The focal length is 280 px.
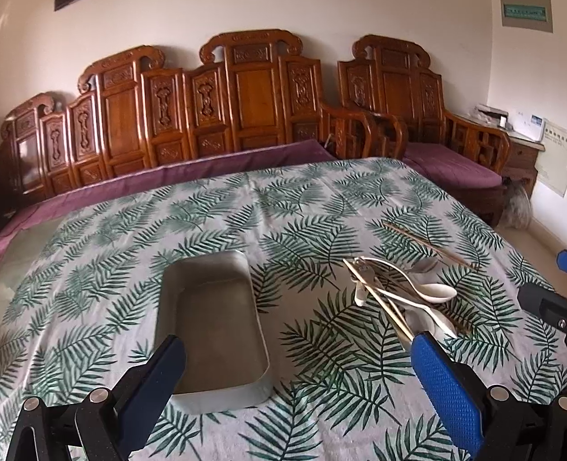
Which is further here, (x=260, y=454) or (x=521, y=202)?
(x=521, y=202)

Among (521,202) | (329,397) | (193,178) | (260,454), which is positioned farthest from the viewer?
(521,202)

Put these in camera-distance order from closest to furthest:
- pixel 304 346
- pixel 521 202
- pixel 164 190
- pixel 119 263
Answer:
1. pixel 304 346
2. pixel 119 263
3. pixel 164 190
4. pixel 521 202

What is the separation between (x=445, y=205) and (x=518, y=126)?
1.554 meters

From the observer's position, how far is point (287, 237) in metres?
0.509

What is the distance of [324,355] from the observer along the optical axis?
0.993ft

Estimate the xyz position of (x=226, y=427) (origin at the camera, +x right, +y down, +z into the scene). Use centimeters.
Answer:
(-6.3, 20.0, 23.0)

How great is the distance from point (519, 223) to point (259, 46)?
1.909 m

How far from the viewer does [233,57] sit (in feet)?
3.980

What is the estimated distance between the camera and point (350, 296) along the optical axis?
38.1 cm

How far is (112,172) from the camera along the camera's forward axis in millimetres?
1281

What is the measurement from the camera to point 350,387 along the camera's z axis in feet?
0.864

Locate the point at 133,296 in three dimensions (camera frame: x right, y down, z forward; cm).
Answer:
(-24.6, 10.2, 39.7)

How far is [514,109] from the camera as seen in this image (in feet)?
4.294

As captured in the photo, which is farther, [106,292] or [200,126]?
[200,126]

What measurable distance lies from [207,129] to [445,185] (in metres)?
1.136

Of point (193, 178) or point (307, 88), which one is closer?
point (193, 178)

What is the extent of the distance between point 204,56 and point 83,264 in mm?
1184

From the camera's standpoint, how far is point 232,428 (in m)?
0.230

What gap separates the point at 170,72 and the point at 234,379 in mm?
1435

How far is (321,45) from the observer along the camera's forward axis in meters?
1.279

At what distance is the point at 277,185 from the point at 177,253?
0.324 metres

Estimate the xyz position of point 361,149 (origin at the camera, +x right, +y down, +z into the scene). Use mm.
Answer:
(299, -320, 1022)
